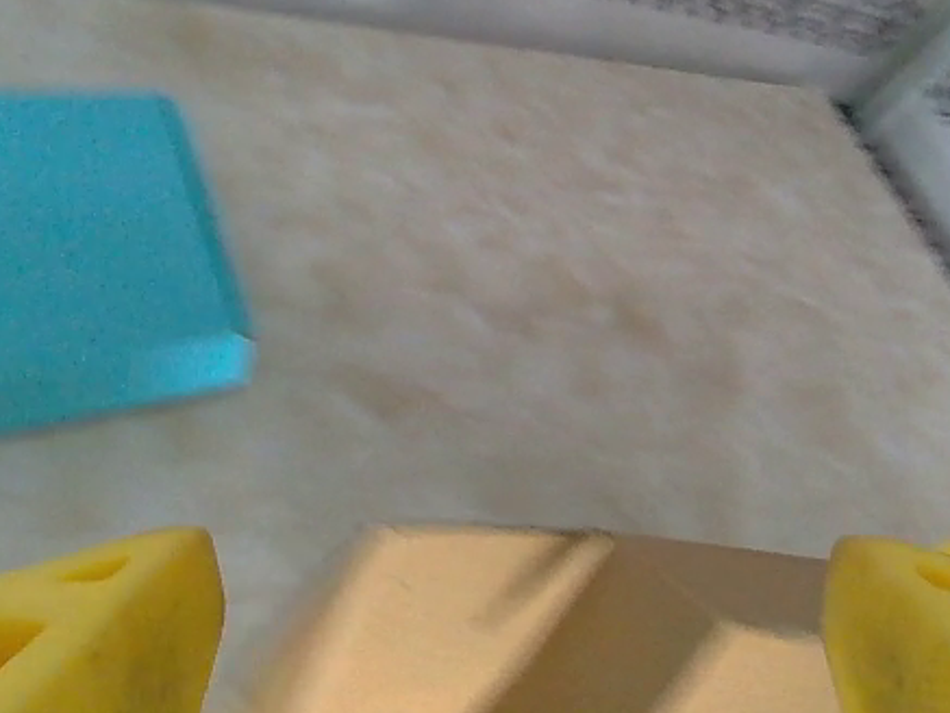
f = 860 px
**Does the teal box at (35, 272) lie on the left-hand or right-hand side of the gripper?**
left

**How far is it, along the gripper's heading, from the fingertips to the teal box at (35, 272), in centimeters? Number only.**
20.3

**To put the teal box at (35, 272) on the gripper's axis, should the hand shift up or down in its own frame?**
down

